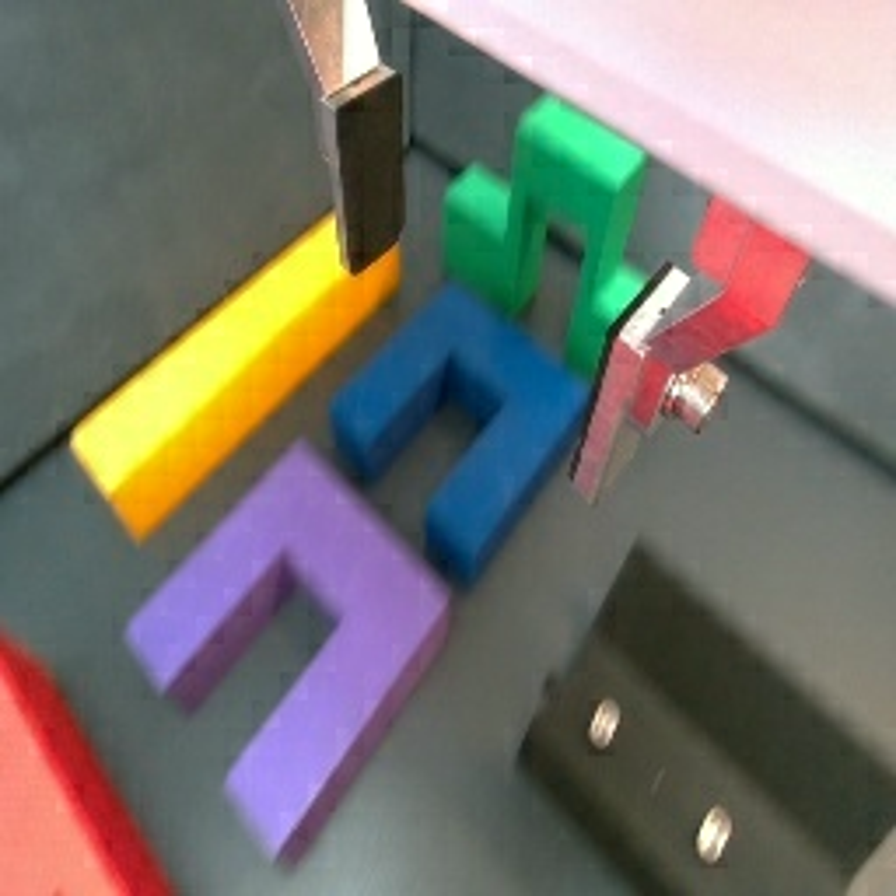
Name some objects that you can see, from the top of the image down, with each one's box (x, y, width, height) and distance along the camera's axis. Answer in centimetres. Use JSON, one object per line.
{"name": "green block", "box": [444, 98, 204, 280], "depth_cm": 27.2}
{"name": "yellow rectangular block", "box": [70, 217, 329, 322], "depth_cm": 26.6}
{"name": "blue U-shaped block", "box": [332, 284, 256, 300], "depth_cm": 28.6}
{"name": "purple U-shaped block", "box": [126, 444, 322, 417], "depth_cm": 25.5}
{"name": "black metal bracket", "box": [522, 546, 374, 350], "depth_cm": 23.5}
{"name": "red block", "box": [0, 634, 175, 262], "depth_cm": 17.6}

